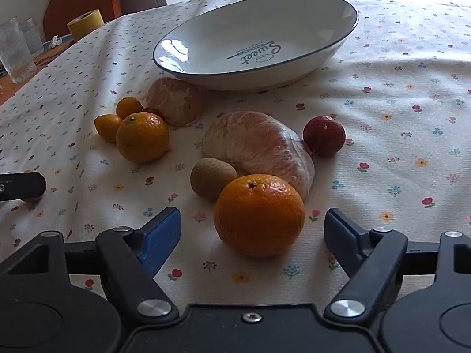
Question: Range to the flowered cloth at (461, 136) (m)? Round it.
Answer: 0.19

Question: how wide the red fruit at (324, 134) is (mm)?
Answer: 26

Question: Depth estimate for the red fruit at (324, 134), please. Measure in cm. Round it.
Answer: 20

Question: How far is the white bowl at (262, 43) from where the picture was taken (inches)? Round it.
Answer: 14

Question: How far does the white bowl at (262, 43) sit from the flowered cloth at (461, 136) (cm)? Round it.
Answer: 24

